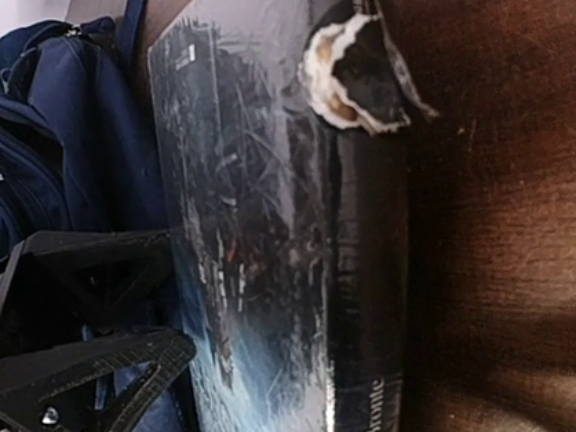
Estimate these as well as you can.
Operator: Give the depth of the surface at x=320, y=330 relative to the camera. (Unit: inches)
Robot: approx. 2.9 inches
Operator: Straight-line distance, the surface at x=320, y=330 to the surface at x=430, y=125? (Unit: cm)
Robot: approx. 5.6 centimetres
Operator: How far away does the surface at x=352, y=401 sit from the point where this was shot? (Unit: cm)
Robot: approx. 7.3 centimetres
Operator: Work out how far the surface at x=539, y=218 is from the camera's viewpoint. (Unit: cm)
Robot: approx. 8.3 centimetres
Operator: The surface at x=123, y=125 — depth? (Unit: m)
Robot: approx. 0.249 metres
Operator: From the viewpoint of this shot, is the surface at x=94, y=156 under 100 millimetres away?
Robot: no
